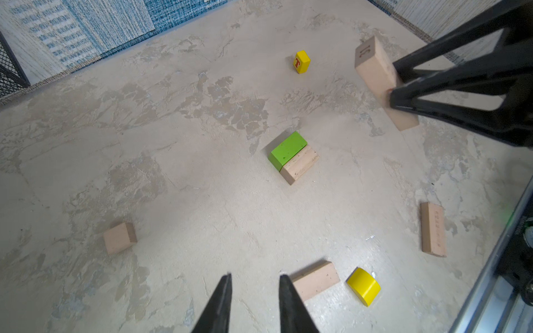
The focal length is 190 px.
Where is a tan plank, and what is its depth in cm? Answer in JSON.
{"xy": [300, 164], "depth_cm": 30.0}
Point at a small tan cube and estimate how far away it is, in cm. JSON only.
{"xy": [119, 238], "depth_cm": 25.4}
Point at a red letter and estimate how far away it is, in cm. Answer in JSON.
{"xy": [301, 62], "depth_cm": 38.5}
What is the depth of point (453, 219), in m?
0.32
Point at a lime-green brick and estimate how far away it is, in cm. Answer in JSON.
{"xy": [288, 148], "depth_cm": 30.9}
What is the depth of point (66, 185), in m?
0.29
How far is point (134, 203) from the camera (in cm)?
29.0
